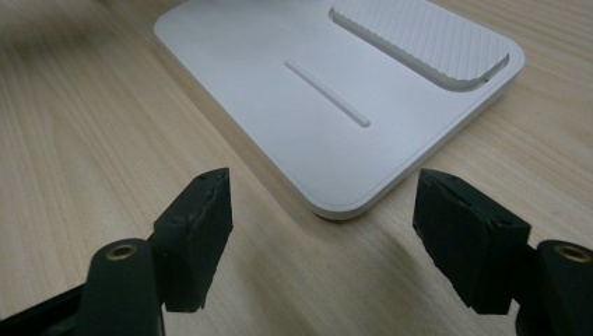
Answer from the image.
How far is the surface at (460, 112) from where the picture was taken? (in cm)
12.5 centimeters.
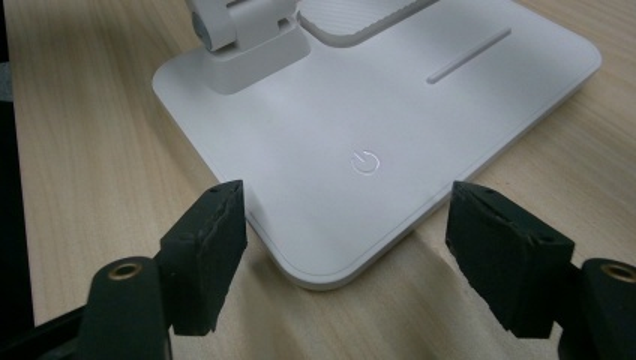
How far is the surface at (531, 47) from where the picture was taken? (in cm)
14.4 centimeters.
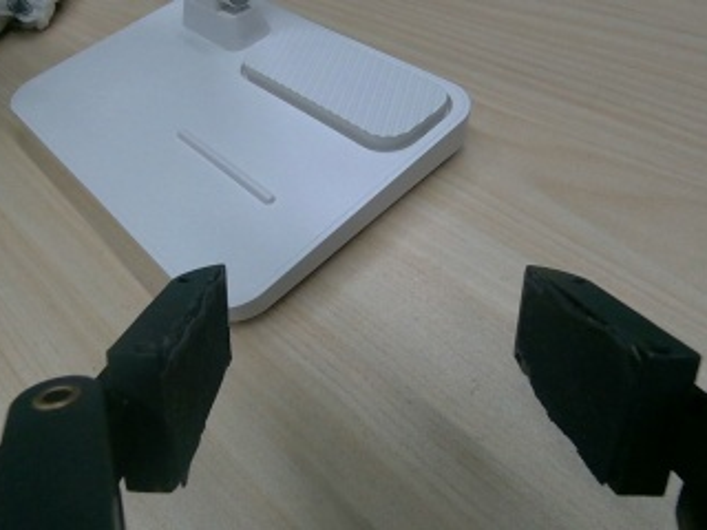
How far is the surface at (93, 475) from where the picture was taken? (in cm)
4.5 centimeters.
